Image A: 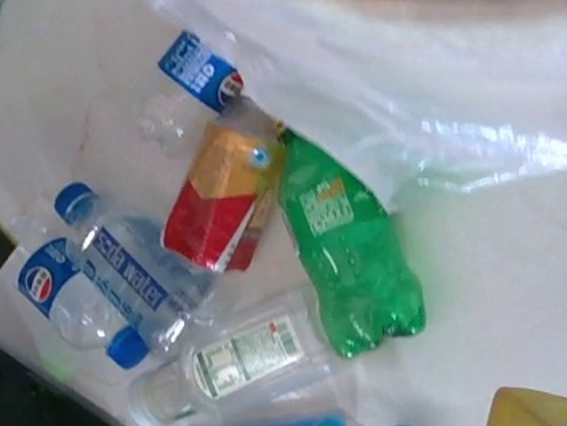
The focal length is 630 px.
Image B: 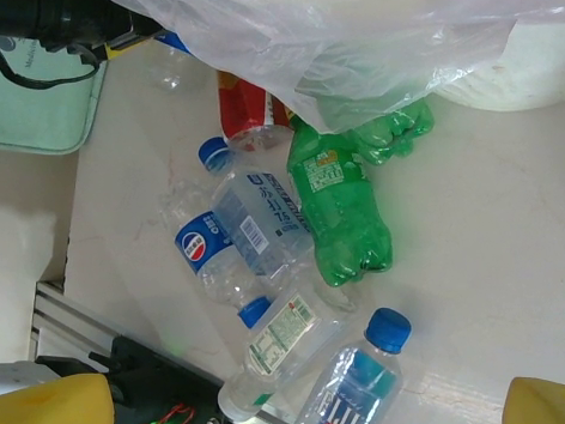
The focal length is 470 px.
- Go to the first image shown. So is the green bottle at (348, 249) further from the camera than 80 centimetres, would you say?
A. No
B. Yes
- A
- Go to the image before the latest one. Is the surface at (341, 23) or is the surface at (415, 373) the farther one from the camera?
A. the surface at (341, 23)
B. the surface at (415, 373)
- B
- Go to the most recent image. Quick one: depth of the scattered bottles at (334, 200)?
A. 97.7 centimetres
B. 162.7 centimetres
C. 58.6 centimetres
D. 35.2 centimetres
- D
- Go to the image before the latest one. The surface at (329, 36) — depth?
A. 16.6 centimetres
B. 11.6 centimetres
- B
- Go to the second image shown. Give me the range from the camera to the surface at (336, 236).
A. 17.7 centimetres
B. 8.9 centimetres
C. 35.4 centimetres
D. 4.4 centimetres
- C
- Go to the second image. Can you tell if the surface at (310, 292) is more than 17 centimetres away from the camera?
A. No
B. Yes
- B
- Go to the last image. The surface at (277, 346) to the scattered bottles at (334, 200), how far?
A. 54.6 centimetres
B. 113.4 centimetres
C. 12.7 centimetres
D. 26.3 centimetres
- C
